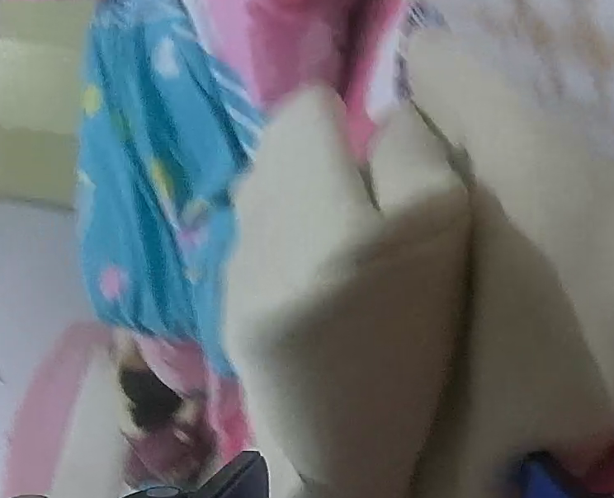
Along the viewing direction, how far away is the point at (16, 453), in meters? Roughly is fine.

1.52

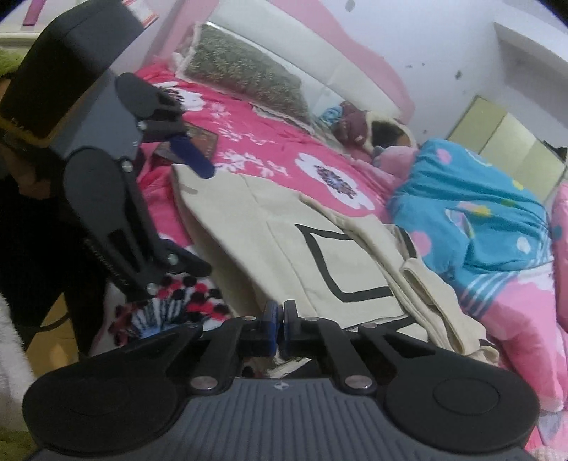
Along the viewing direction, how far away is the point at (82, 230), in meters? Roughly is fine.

0.10

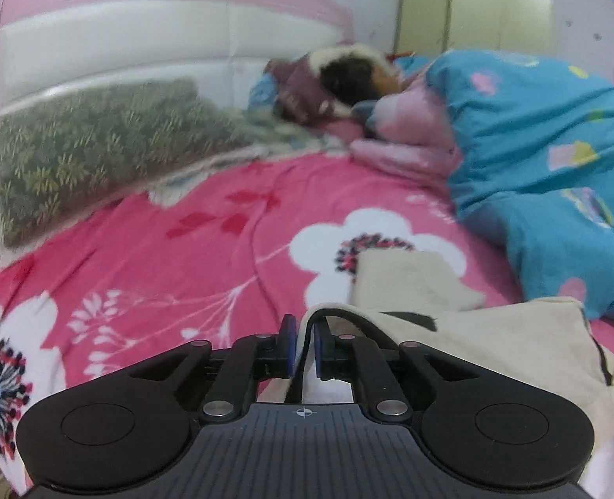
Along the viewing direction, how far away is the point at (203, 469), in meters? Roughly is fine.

0.04

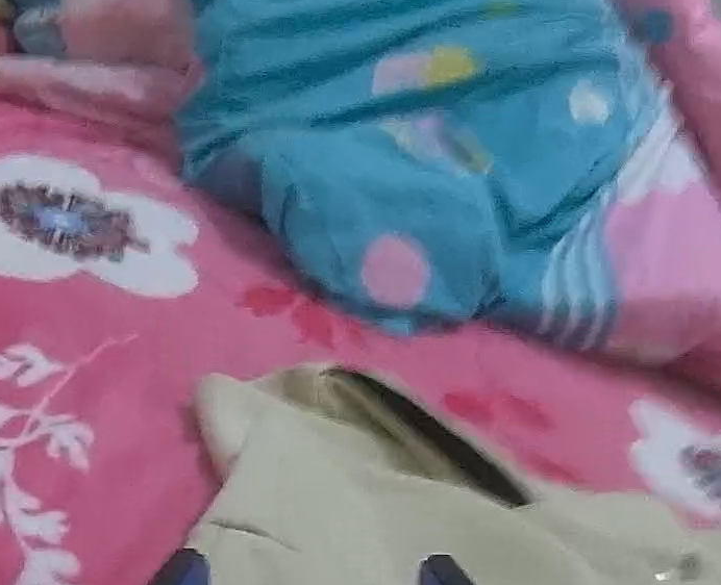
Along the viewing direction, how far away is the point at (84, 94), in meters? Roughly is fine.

0.83

